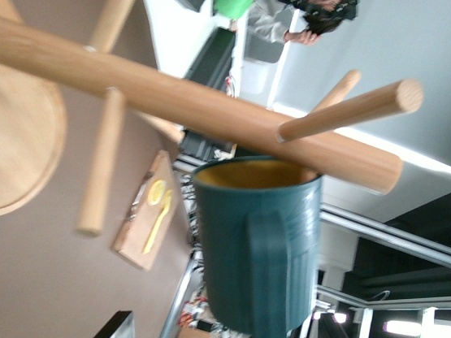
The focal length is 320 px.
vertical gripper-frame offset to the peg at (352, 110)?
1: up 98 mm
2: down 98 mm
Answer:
1: up 98 mm
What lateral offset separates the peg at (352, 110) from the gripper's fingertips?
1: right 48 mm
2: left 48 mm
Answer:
1: right 48 mm
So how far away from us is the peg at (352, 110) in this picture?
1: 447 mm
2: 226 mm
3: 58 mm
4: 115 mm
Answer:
4: 115 mm
